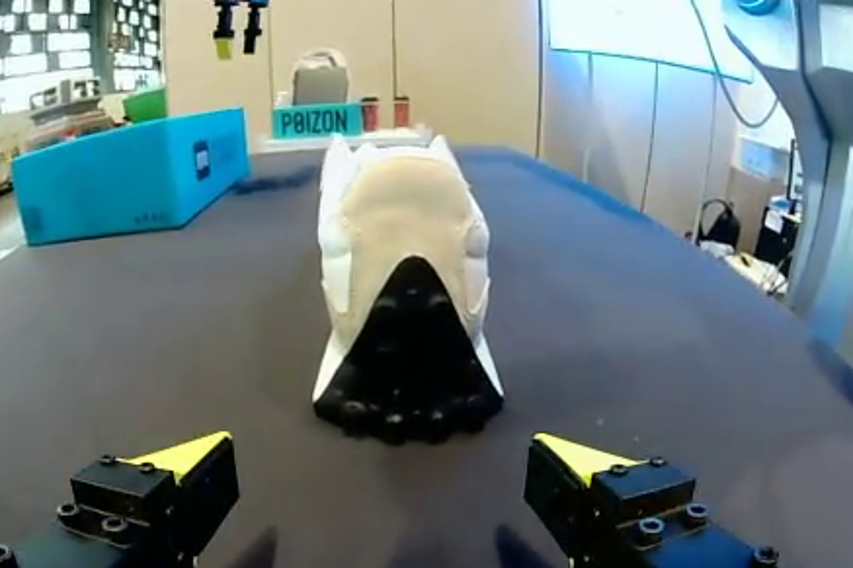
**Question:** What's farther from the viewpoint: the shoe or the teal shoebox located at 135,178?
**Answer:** The teal shoebox.

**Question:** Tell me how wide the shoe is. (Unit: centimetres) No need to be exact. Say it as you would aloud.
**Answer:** Seven centimetres.

